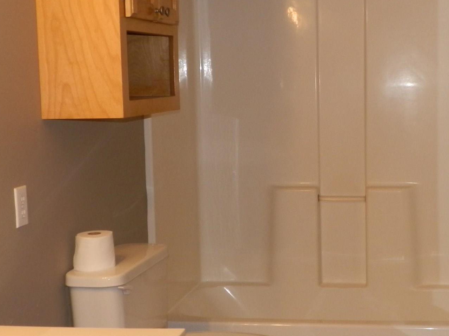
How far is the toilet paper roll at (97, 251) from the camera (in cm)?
284.5
